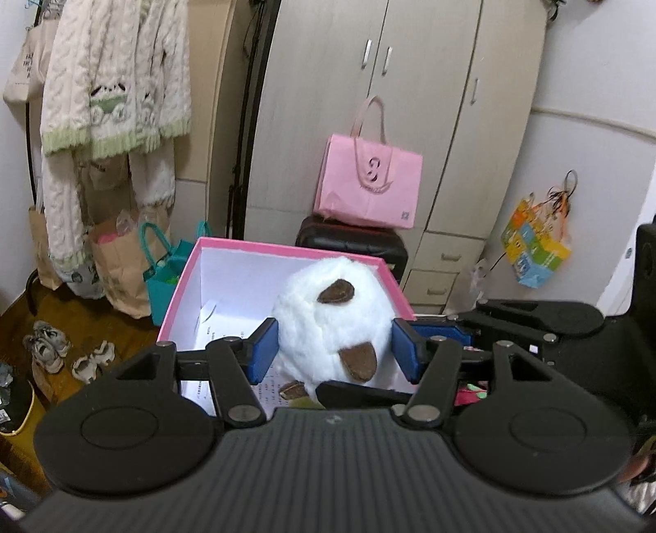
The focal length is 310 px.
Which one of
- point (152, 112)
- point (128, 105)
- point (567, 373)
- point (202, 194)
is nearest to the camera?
point (567, 373)

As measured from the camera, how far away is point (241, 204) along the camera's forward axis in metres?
1.055

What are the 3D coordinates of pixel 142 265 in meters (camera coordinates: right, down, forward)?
(-0.610, 0.039, 0.853)

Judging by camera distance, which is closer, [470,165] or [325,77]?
[325,77]

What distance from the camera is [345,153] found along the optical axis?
3.014ft

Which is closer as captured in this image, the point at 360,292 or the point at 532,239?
the point at 360,292

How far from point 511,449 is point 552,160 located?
4.024 ft

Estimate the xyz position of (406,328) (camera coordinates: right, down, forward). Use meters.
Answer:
(0.034, 0.034, 0.134)

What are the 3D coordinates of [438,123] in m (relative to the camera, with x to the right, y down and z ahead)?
(0.379, -0.462, 0.970)

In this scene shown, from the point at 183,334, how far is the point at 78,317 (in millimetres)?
1171

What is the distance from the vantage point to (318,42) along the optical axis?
793 millimetres

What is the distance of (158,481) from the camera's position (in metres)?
0.035

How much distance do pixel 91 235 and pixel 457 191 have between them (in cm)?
135.7

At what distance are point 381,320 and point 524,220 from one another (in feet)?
3.351

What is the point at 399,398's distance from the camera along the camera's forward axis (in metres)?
0.112

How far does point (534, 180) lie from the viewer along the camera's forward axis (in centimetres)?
99.0

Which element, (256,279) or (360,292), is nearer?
(360,292)

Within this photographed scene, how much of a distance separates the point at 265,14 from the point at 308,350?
1.190 meters

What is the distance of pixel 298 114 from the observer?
90.4 centimetres

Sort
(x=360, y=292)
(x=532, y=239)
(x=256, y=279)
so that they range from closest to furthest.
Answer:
(x=360, y=292), (x=256, y=279), (x=532, y=239)

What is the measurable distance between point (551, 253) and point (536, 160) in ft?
1.449

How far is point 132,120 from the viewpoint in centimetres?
63.3

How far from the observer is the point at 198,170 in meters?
1.057
